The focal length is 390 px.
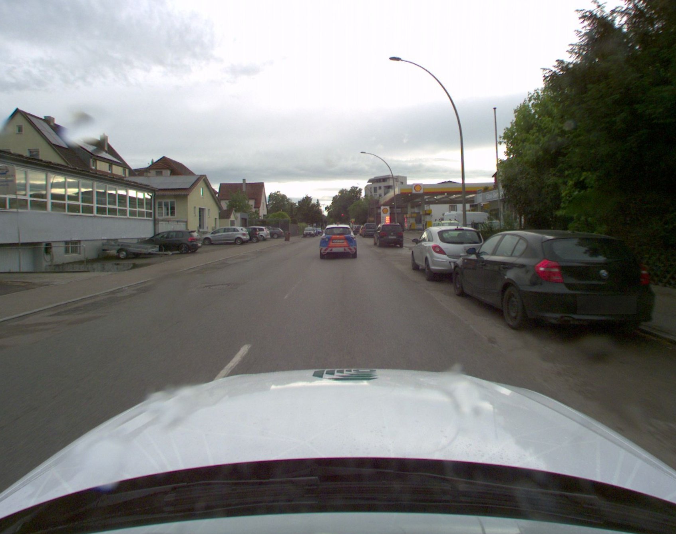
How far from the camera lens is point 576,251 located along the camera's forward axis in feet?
17.3

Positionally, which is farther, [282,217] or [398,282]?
[282,217]

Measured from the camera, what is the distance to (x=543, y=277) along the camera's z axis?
5076 mm

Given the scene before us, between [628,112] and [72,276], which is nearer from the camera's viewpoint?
[628,112]

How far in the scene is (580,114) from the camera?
20.7 ft

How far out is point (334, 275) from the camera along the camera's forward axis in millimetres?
11601

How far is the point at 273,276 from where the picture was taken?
39.5 feet

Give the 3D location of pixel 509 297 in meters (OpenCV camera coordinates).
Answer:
(2.55, 0.43, 5.80)

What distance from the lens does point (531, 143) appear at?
12687 millimetres

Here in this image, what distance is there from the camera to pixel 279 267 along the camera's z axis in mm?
14722

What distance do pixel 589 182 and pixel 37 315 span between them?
12.7 m

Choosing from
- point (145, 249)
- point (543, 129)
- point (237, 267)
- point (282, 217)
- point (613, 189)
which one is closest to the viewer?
point (613, 189)

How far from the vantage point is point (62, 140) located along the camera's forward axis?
36.3 metres

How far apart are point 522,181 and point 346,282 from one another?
661cm

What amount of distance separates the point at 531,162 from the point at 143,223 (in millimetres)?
24332

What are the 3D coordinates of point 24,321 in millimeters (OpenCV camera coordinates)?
(-5810, 972, 7390)

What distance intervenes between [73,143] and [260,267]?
34.0 metres

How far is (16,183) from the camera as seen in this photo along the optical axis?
565 inches

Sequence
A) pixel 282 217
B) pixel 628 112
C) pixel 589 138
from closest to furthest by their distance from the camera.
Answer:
pixel 628 112 → pixel 589 138 → pixel 282 217

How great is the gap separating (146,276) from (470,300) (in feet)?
35.6

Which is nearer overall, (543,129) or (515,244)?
(515,244)

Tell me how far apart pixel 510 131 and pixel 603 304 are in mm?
11120

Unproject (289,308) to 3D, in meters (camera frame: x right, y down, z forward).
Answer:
(-0.88, 0.72, 7.18)
